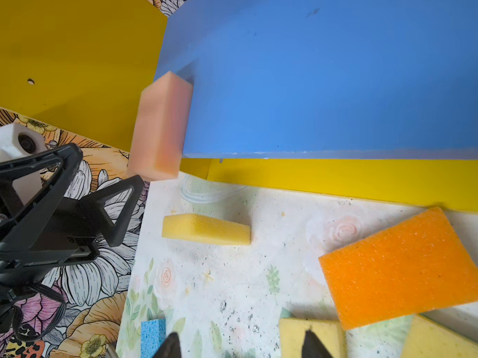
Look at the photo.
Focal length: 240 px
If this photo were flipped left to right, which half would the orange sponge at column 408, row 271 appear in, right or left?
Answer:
left
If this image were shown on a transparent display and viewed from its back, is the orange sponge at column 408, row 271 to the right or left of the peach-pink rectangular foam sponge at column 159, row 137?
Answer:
left
